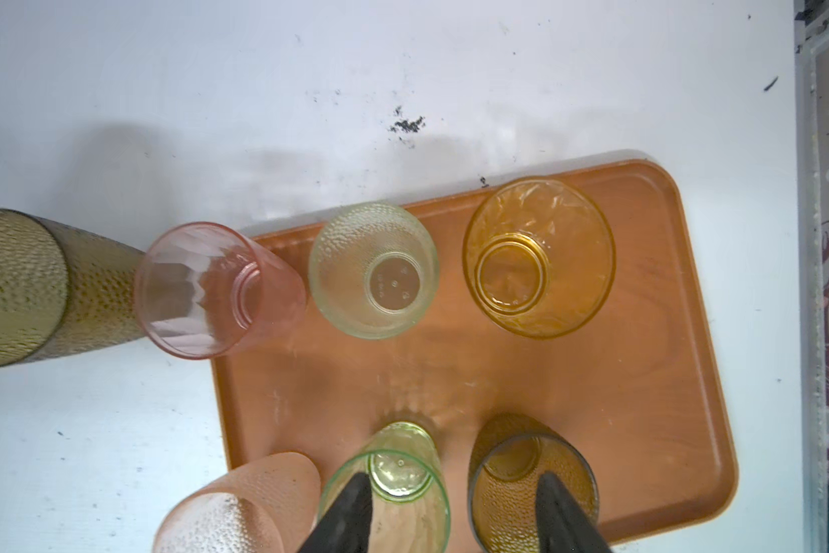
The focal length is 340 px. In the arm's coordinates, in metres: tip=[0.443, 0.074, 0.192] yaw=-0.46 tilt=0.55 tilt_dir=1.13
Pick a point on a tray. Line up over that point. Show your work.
Tray: at (619, 383)
Spot straight below the gripper: (455, 383)
Error right in the picture ≈ 0.131 m
Error up in the picture ≈ -0.002 m
Picture right, in the arm's axes = (cos(yaw), sin(yaw)) = (cos(-0.46), sin(-0.46)) = (0.896, -0.444)
Picture up, in the arm's axes = (-sin(yaw), cos(yaw)) = (0.444, 0.896)
Move = error right * picture right + error up * picture up = 0.131 * (0.896, -0.444) + (-0.002) * (0.444, 0.896) = (0.116, -0.060) m
New position = tip + move = (0.443, 0.074) + (0.116, -0.060) = (0.559, 0.014) m
Length of the move = sqrt(0.116^2 + (-0.060)^2) = 0.131 m
Lined up before moving (within 0.02 m)? 0.131 >= 0.02, so no
